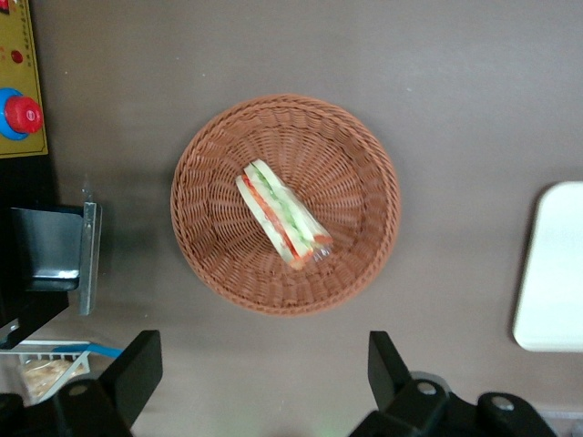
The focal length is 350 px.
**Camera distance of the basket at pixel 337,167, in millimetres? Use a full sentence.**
The basket at pixel 337,167 has a depth from the camera of 472 mm.

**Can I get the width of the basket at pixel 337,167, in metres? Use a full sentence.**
Measured across, the basket at pixel 337,167 comes to 0.290 m.

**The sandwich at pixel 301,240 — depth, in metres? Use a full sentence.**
The depth of the sandwich at pixel 301,240 is 0.392 m.

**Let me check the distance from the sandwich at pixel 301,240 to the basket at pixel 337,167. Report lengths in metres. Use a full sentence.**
The straight-line distance between the sandwich at pixel 301,240 and the basket at pixel 337,167 is 0.133 m.

